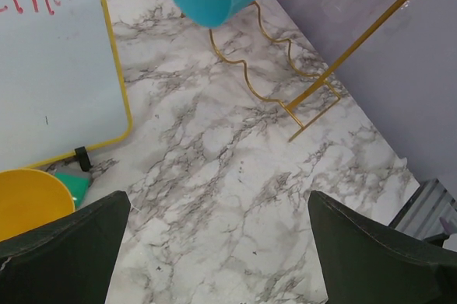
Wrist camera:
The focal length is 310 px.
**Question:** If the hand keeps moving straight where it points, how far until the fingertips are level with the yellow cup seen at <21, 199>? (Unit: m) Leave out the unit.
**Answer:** 0.08

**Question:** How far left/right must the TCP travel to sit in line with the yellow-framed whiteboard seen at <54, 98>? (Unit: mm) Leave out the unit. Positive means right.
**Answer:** -210

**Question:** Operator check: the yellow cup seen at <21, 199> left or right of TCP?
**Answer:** left

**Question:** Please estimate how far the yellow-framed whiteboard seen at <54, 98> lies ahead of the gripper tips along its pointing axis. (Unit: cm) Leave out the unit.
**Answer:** 21

